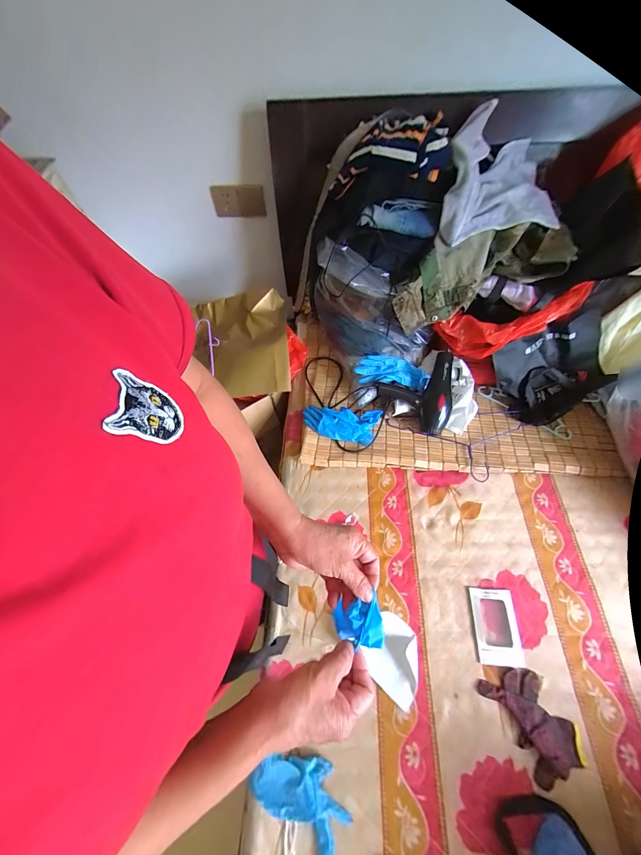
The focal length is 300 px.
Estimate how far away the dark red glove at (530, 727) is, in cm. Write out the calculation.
Edge pixels: (502, 670), (569, 776)
Actual span ≈ 24.1 cm
Apparent span = sqrt((569 - 502)^2 + (776 - 670)^2) = 125 px
Depth = focal length * actual span / apparent span = 300 * 24.1 / 125 = 57.8 cm
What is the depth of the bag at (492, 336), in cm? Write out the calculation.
Edge pixels: (433, 331), (591, 292)
Actual span ≈ 41.3 cm
Apparent span = sqrt((591 - 433)^2 + (331 - 292)^2) = 163 px
Depth = focal length * actual span / apparent span = 300 * 41.3 / 163 = 76.0 cm
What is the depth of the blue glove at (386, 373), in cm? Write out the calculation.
Edge pixels: (353, 368), (429, 376)
Actual span ≈ 22.2 cm
Apparent span = sqrt((429 - 353)^2 + (376 - 368)^2) = 76 px
Depth = focal length * actual span / apparent span = 300 * 22.2 / 76 = 87.6 cm
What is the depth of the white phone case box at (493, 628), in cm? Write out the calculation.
Edge pixels: (490, 588), (502, 667)
Actual span ≈ 17.2 cm
Apparent span = sqrt((502 - 490)^2 + (667 - 588)^2) = 80 px
Depth = focal length * actual span / apparent span = 300 * 17.2 / 80 = 64.5 cm
